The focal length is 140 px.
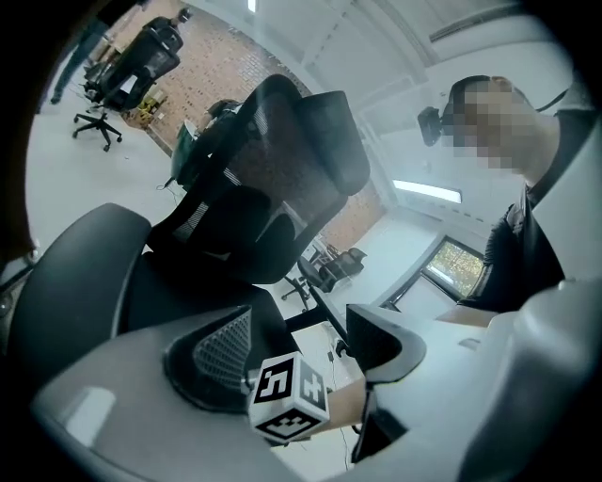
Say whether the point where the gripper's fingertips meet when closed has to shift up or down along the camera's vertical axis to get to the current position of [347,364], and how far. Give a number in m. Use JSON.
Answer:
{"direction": "down", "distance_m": 1.625}

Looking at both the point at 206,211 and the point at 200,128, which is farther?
the point at 200,128

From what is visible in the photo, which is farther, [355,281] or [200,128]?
[355,281]

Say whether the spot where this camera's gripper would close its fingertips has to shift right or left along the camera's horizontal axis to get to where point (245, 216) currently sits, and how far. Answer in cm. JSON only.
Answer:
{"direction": "left", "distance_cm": 16.0}

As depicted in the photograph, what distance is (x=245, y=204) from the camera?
35.3cm

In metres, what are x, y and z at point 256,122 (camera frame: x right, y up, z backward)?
(-0.105, 0.270, -0.270)

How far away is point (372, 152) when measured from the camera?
7.762 feet

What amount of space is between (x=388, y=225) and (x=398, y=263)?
0.985 m

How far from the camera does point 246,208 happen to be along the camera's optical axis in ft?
1.186

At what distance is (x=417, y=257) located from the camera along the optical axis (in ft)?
6.630

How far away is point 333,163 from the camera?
0.430m

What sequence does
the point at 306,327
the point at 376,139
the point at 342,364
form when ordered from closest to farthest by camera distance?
the point at 306,327 < the point at 342,364 < the point at 376,139

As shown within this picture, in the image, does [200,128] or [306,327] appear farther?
[200,128]

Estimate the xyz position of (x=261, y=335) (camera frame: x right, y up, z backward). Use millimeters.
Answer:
(-123, -300, -382)

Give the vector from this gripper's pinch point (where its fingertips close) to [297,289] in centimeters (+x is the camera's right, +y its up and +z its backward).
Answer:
(-6.5, -67.7, -186.0)

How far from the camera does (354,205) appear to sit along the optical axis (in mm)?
2899

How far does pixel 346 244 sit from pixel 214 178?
10.509 feet

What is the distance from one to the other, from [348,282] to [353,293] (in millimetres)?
237

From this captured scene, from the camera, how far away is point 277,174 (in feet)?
1.204

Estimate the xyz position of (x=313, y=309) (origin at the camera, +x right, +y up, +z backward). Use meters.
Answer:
(0.044, -0.261, -0.491)

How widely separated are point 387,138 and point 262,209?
8.461 ft

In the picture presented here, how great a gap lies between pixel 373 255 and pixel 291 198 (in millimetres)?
2728

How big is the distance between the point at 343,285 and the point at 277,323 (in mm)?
2473

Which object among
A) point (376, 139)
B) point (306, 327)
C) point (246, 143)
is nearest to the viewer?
point (246, 143)

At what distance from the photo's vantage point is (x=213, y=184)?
27.9cm

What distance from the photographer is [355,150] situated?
41.6 centimetres

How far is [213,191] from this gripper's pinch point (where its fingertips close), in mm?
319
